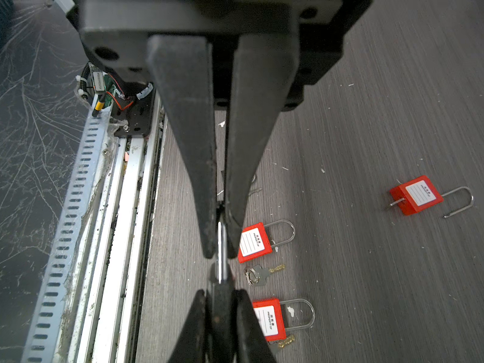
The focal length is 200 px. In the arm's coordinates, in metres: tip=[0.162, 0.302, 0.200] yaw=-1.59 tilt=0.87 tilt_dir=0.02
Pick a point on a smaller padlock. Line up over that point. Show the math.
Smaller padlock: at (267, 308)
Spot straight below the gripper: (218, 299)
Gap right in the picture ≈ 0.050 m
Gap up in the picture ≈ -0.024 m
Picture right, in the arm's axes = (cos(yaw), sin(yaw)) = (cos(-1.59), sin(-1.59)) = (-0.019, -1.000)
Picture up, in the arm's axes = (-sin(yaw), cos(yaw)) = (1.000, -0.019)
Move = gap right × picture right + gap up × picture up = 0.050 × (-0.019, -1.000) + (-0.024) × (1.000, -0.019) = (-0.025, -0.050) m
Target = tip + move = (0.162, 0.302) + (-0.025, -0.050) = (0.137, 0.252) m
Length of the move = √((-0.025)² + (-0.050)²) = 0.056 m
Lined up already (within 0.02 m)? 0.056 ≥ 0.02, so no
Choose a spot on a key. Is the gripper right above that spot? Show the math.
Key: at (256, 274)
Spot straight below the gripper: (218, 299)
Gap right in the picture ≈ 0.044 m
Gap up in the picture ≈ 0.011 m
Picture right, in the arm's axes = (cos(yaw), sin(yaw)) = (cos(-1.59), sin(-1.59)) = (-0.019, -1.000)
Picture up, in the arm's axes = (-sin(yaw), cos(yaw)) = (1.000, -0.019)
Move = gap right × picture right + gap up × picture up = 0.044 × (-0.019, -1.000) + 0.011 × (1.000, -0.019) = (0.010, -0.044) m
Target = tip + move = (0.162, 0.302) + (0.010, -0.044) = (0.172, 0.258) m
Length of the move = √(0.010² + (-0.044)²) = 0.045 m
Lined up (within 0.02 m)? 0.045 ≥ 0.02, so no
